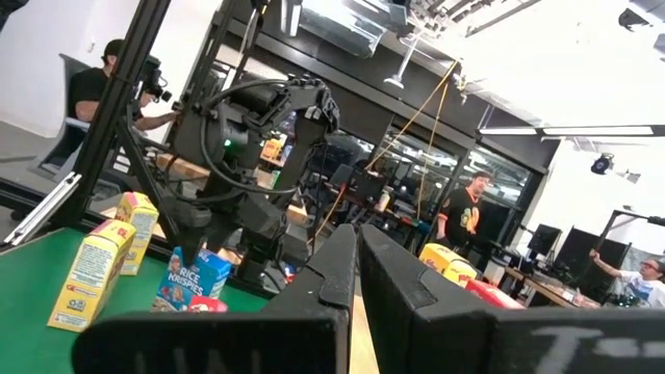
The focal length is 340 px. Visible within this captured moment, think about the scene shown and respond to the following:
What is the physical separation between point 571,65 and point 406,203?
2.442 m

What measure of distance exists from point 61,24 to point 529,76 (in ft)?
16.544

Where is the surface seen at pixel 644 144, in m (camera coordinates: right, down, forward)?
(3.984, -0.537, 4.305)

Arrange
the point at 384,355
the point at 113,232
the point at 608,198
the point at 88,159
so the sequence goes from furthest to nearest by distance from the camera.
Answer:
the point at 608,198
the point at 88,159
the point at 113,232
the point at 384,355

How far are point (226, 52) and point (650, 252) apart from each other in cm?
510.4

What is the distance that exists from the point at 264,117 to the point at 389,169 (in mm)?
4349

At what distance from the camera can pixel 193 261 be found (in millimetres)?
468

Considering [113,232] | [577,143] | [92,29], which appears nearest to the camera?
[113,232]

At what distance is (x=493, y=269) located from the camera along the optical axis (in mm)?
4614

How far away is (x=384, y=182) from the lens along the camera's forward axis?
4.551 m

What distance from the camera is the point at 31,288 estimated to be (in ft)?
1.477

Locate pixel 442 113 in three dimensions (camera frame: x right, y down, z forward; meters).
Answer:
(1.553, -1.034, 4.775)

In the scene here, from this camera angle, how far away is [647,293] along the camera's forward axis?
3.016 metres

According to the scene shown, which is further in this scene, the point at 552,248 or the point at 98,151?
the point at 552,248

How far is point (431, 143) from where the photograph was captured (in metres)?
4.778

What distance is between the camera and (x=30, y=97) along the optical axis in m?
3.320

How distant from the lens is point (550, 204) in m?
4.951

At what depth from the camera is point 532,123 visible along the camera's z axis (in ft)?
15.543

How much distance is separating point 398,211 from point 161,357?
4775mm

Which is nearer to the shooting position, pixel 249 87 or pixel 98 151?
pixel 249 87

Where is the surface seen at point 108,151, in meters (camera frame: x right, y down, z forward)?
(-0.429, -0.069, 0.643)

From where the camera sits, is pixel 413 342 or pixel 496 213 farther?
pixel 496 213

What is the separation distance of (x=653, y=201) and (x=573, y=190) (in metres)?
0.849
